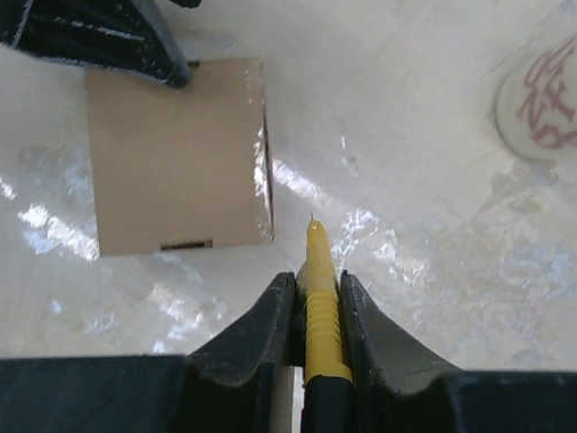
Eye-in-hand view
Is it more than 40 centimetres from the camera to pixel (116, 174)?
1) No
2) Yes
1)
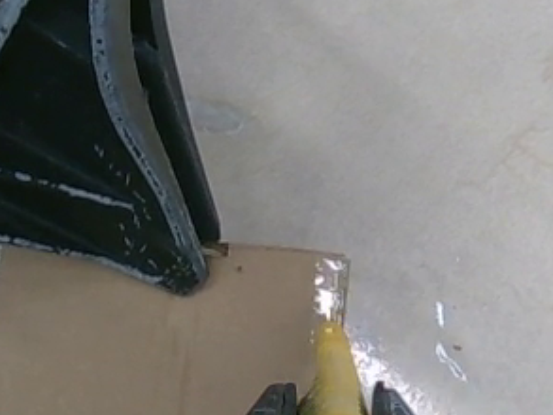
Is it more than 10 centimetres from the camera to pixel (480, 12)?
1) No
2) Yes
2)
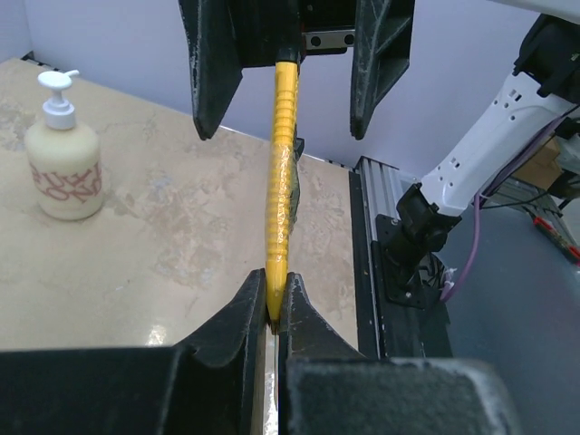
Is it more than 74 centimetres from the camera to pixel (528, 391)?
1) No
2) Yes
1)
